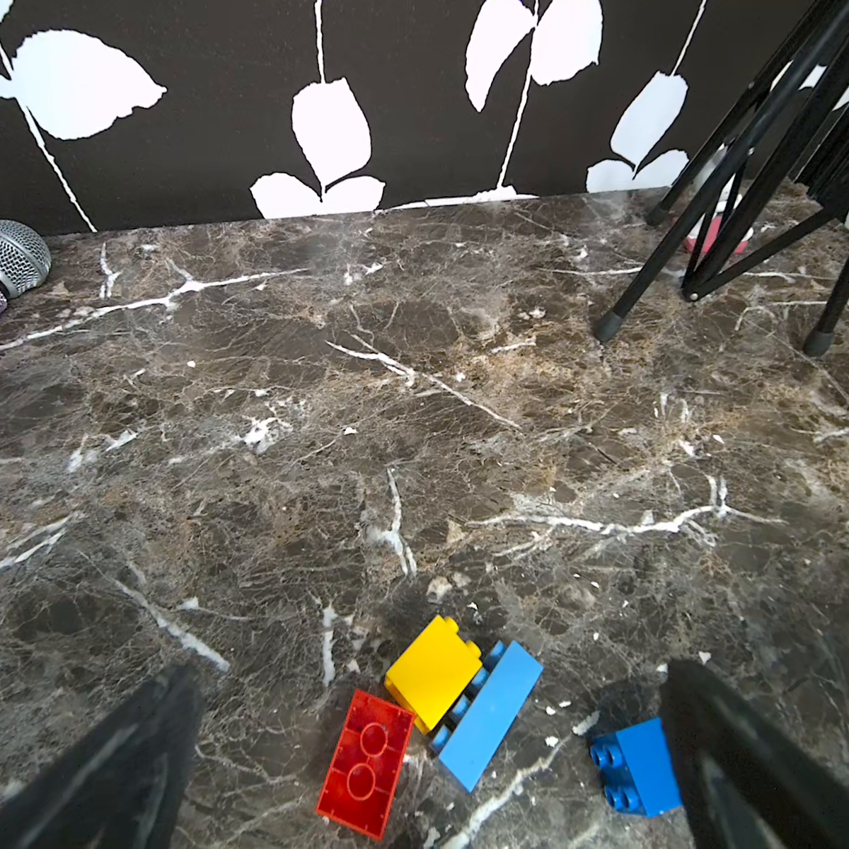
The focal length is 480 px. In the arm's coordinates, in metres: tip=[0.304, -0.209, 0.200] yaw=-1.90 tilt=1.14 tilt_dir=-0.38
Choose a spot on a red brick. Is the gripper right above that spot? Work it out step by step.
Red brick: at (366, 764)
Going straight down, the gripper lands at: (385, 758)
Error right in the picture ≈ -0.009 m
Error up in the picture ≈ -0.002 m
Picture right, in the arm's axes = (cos(yaw), sin(yaw)) = (cos(-1.90), sin(-1.90)) = (-0.323, -0.946)
Picture up, in the arm's axes = (-sin(yaw), cos(yaw)) = (0.946, -0.323)
Move = error right × picture right + error up × picture up = -0.009 × (-0.323, -0.946) + (-0.002) × (0.946, -0.323) = (0.001, 0.009) m
New position = tip + move = (0.304, -0.209) + (0.001, 0.009) = (0.305, -0.200) m
Distance to move = √(0.001² + 0.009²) = 0.009 m
Lined up (within 0.02 m)? 0.009 < 0.02, so yes
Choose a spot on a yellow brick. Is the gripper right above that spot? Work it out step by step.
Yellow brick: at (432, 669)
Going straight down, the gripper lands at: (385, 758)
Error right in the picture ≈ 0.021 m
Error up in the picture ≈ 0.034 m
Picture right, in the arm's axes = (cos(yaw), sin(yaw)) = (cos(-1.90), sin(-1.90)) = (-0.323, -0.946)
Picture up, in the arm's axes = (-sin(yaw), cos(yaw)) = (0.946, -0.323)
Move = error right × picture right + error up × picture up = 0.021 × (-0.323, -0.946) + 0.034 × (0.946, -0.323) = (0.025, -0.031) m
New position = tip + move = (0.304, -0.209) + (0.025, -0.031) = (0.329, -0.240) m
Distance to move = √(0.025² + (-0.031)²) = 0.040 m
Lined up (within 0.02 m)? 0.040 ≥ 0.02, so no
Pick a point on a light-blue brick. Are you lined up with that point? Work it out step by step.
Light-blue brick: at (489, 715)
Going straight down, the gripper lands at: (385, 758)
Error right in the picture ≈ 0.049 m
Error up in the picture ≈ 0.016 m
Picture right, in the arm's axes = (cos(yaw), sin(yaw)) = (cos(-1.90), sin(-1.90)) = (-0.323, -0.946)
Picture up, in the arm's axes = (-sin(yaw), cos(yaw)) = (0.946, -0.323)
Move = error right × picture right + error up × picture up = 0.049 × (-0.323, -0.946) + 0.016 × (0.946, -0.323) = (-0.001, -0.052) m
New position = tip + move = (0.304, -0.209) + (-0.001, -0.052) = (0.303, -0.261) m
Distance to move = √((-0.001)² + (-0.052)²) = 0.052 m
Lined up (within 0.02 m)? 0.052 ≥ 0.02, so no
